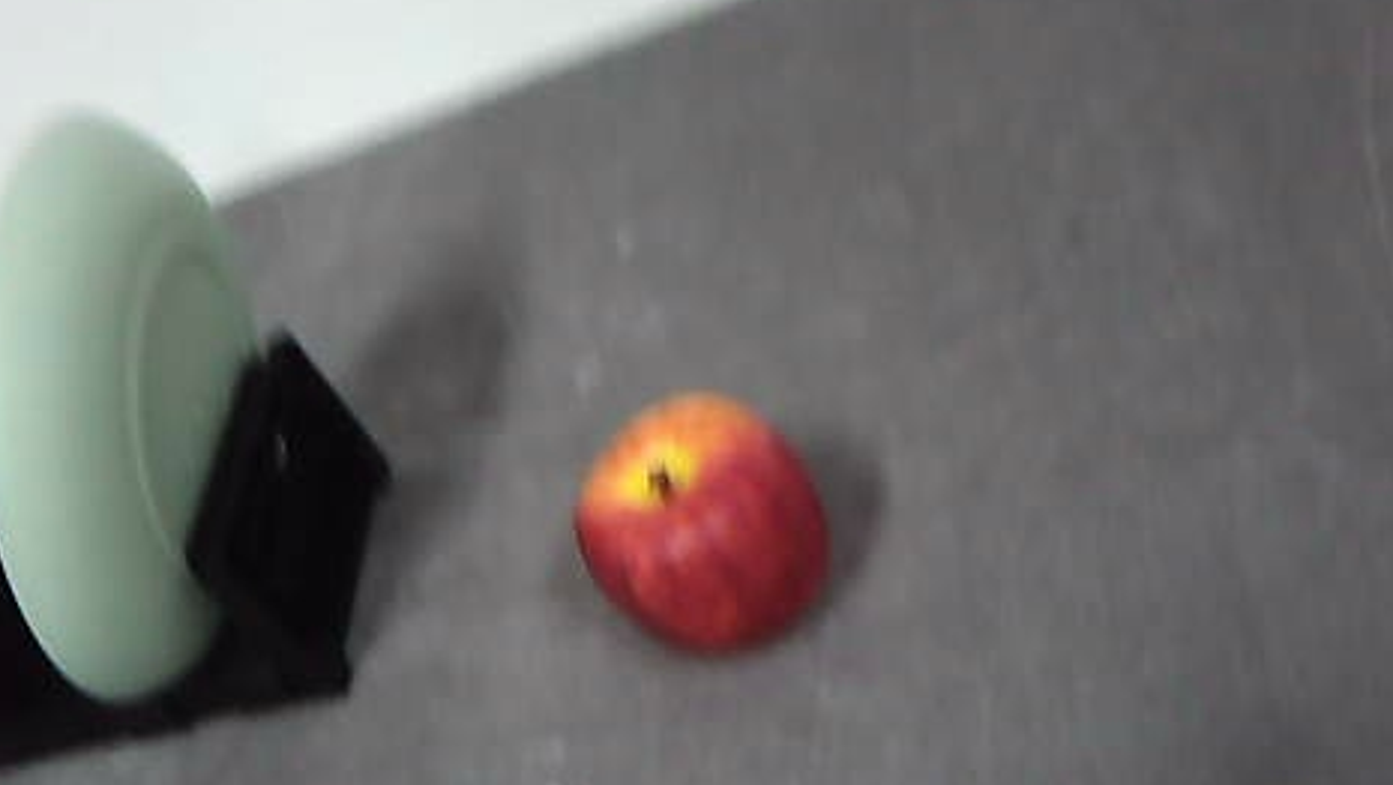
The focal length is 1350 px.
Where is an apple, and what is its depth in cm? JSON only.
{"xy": [702, 522], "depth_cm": 37.5}
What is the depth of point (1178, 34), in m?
0.516
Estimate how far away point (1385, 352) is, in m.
0.388
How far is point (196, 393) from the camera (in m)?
0.454
